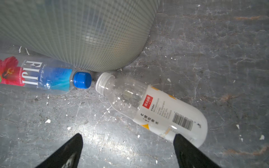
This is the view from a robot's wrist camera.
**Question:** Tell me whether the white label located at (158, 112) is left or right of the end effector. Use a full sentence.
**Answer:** Measured against the claw, the white label located at (158, 112) lies right.

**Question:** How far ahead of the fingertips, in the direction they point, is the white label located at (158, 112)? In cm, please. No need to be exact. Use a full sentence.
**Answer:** Along the gripper's pointing direction, the white label located at (158, 112) lies ahead of the fingertips by 4 cm.

